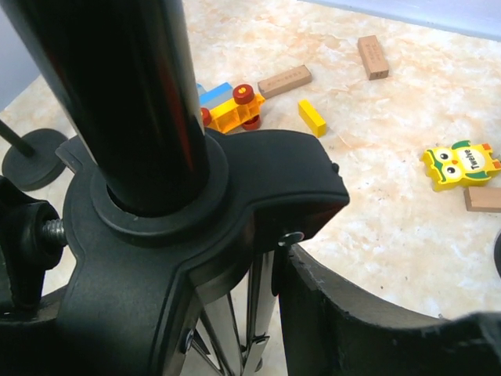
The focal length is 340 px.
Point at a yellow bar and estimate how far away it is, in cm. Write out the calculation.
Location: (314, 121)
Edge pixels: (300, 101), (324, 134)
Size in the image = sqrt((324 - 300)^2 + (134 - 101)^2) = 41 px
True size ≈ 5.5 cm
Distance from the camera = focal length * true size / size in the image = 340 * 5.5 / 41 = 45.6 cm
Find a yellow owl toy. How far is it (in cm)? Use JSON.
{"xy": [463, 166], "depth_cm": 37.5}
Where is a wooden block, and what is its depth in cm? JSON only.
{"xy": [373, 60], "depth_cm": 47.8}
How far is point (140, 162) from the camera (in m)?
0.07
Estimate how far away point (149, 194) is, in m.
0.07
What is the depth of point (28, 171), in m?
0.50
